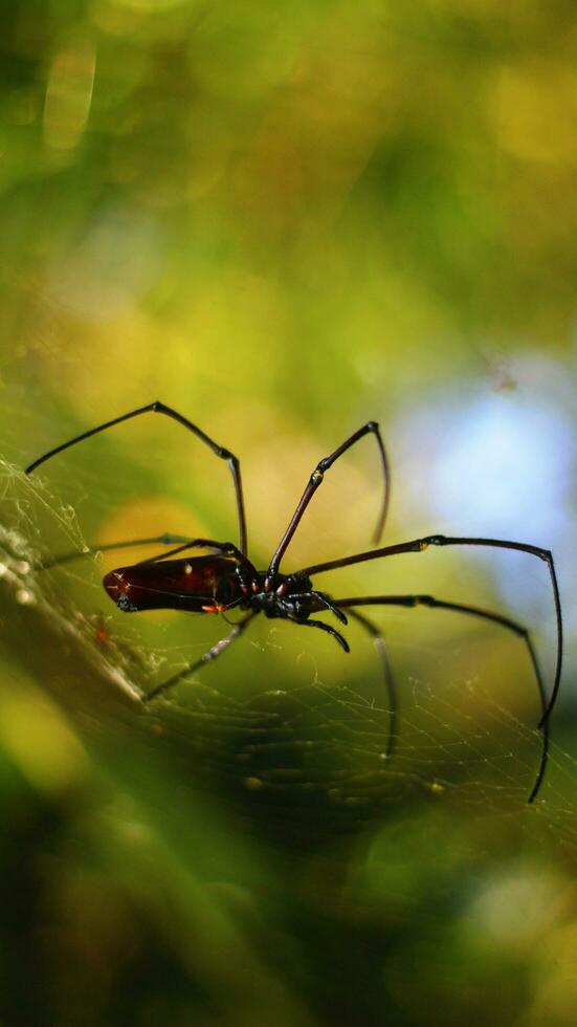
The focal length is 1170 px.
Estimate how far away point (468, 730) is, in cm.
23.5
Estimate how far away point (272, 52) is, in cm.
27.4
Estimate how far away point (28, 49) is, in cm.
24.2
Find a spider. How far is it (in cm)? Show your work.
Position in the image: (298, 586)
Edges: (26, 473), (558, 645)
Apparent size = sqrt((558 - 26)^2 + (645 - 473)^2) = 559 px
True size: about 10.0 cm
Depth = focal length * true size / apparent size = 1170 * 10.0 / 559 = 20.9 cm
